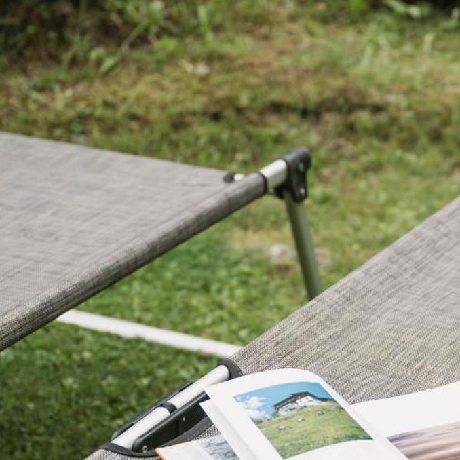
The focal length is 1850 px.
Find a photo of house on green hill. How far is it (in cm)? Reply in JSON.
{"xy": [299, 417], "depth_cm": 174.3}
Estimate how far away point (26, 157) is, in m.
2.380
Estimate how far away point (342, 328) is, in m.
1.964
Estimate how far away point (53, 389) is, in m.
2.497
